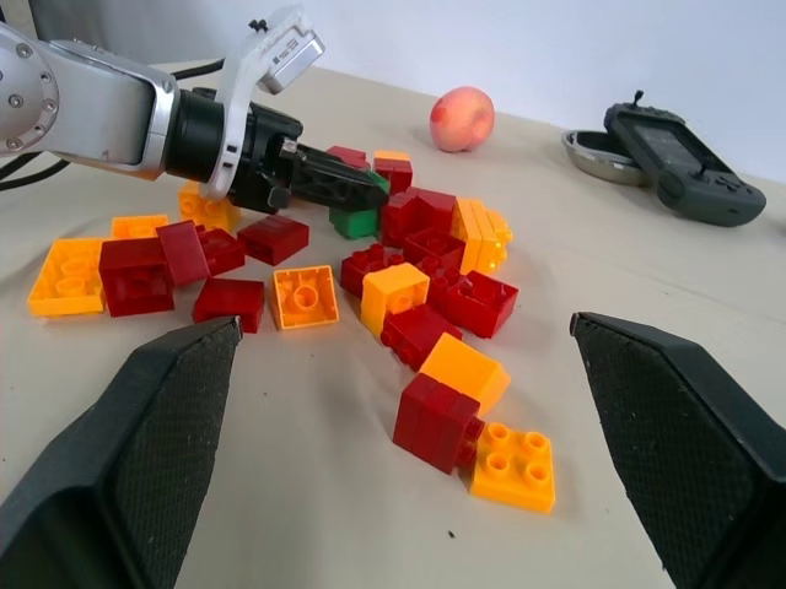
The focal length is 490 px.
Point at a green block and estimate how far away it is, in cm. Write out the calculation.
Position in the image: (361, 223)
Edge pixels: (331, 223), (377, 225)
Span in the image = √((377 - 331)² + (225 - 223)²) = 46 px
True span ≈ 3.4 cm
Distance = focal length × true span / span in the image = 490 × 3.4 / 46 = 36.2 cm
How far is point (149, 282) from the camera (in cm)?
26.0
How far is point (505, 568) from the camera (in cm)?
17.7
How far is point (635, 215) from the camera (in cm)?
47.0
